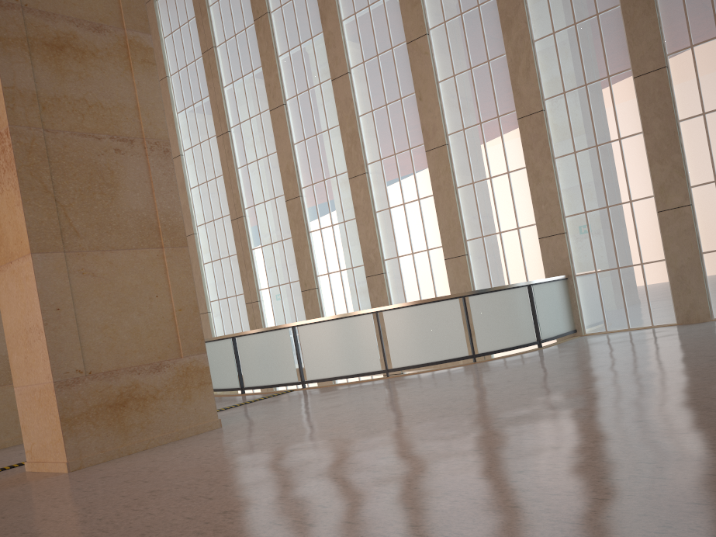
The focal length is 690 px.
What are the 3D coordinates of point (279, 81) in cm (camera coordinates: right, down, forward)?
(-294, -700, 2624)

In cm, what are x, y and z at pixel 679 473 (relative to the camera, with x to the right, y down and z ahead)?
(251, 160, 528)

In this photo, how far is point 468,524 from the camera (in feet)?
16.2

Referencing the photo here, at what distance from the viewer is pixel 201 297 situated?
3018cm

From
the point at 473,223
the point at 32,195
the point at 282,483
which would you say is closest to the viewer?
the point at 282,483

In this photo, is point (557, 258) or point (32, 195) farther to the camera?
point (557, 258)

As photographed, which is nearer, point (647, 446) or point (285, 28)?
point (647, 446)

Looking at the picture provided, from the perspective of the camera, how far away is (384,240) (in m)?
23.7

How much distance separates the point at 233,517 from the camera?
6.26 meters

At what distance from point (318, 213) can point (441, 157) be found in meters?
5.68

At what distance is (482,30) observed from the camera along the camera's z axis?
2090 cm

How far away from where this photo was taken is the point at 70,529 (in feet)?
22.5

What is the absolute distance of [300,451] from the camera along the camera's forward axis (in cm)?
904

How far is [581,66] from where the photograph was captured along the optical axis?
1905cm

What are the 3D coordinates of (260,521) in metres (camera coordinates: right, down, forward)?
(-0.87, 2.25, 5.97)

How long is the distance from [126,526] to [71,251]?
613 cm

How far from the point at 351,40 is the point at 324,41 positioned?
111 centimetres

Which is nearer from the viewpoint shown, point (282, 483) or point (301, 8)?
point (282, 483)

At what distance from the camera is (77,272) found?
37.6 feet

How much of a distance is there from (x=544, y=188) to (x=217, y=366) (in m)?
10.9

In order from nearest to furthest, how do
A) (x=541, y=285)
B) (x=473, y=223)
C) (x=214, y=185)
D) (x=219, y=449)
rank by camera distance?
1. (x=219, y=449)
2. (x=541, y=285)
3. (x=473, y=223)
4. (x=214, y=185)

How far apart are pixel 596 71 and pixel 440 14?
5530 millimetres

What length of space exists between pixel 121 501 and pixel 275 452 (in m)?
2.18
